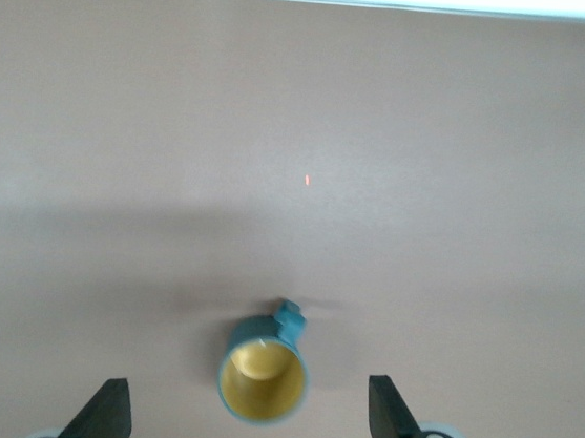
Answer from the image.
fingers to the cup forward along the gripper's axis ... 279 mm
